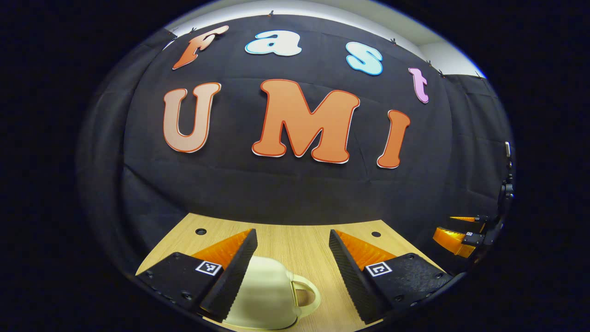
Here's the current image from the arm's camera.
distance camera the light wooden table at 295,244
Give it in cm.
It's roughly 57.2 centimetres from the lens.
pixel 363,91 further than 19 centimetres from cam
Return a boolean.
true
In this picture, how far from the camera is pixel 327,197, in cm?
About 63.3 centimetres from the camera.
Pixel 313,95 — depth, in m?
0.455 metres.
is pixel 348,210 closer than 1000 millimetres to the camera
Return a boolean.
true
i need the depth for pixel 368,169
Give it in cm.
Approximately 60.1 centimetres.
